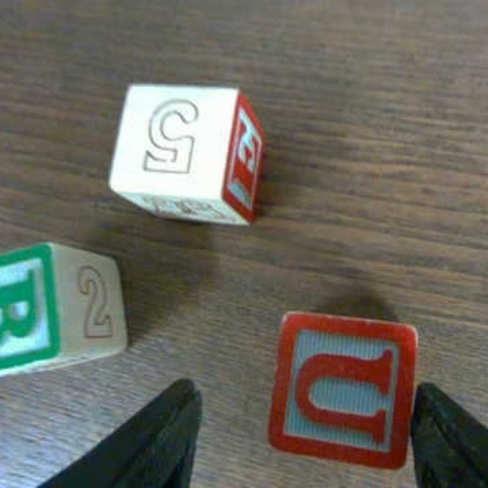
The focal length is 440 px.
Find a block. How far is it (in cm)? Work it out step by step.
Pixel: (37, 296)
Endpoints: (26, 249), (44, 369)
Size in the image = sqrt((44 - 26)^2 + (369 - 249)^2) = 121 px
Physical size ≈ 3.1 cm
Depth = focal length * physical size / size in the image = 440 * 3.1 / 121 = 11.3 cm
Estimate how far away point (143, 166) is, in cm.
11.3
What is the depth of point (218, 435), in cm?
12.8
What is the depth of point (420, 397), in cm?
8.8
